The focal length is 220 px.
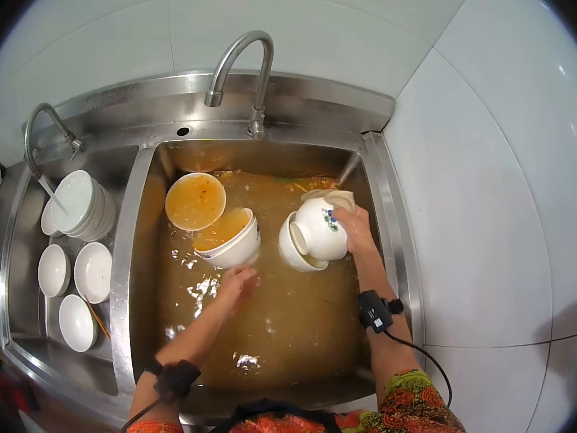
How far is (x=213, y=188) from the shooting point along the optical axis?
57.0 cm

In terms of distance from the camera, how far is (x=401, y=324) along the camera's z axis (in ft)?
1.010

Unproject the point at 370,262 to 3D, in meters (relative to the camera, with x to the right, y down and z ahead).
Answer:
(0.155, 0.085, 0.391)

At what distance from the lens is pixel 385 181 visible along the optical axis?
19.44 inches

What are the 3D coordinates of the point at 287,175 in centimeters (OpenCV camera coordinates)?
(-0.4, -11.6, 62.5)

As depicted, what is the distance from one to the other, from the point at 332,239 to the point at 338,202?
86 mm

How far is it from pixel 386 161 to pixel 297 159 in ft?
0.789

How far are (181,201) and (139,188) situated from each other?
0.513 feet

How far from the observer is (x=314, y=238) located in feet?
1.590

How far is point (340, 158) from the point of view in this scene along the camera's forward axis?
2.009 ft

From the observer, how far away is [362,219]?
0.429 metres

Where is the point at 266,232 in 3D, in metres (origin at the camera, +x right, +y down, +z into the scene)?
(-0.057, 0.040, 0.567)

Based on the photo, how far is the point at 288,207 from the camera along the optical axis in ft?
1.970

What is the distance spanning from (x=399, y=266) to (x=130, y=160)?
65.3cm

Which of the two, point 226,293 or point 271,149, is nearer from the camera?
point 226,293

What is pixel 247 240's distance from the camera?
494 millimetres

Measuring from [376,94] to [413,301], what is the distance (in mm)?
519

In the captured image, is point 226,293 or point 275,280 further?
point 275,280

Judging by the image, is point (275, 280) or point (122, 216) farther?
point (275, 280)

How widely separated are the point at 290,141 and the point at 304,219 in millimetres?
203

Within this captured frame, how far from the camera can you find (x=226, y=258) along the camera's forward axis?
0.478 metres
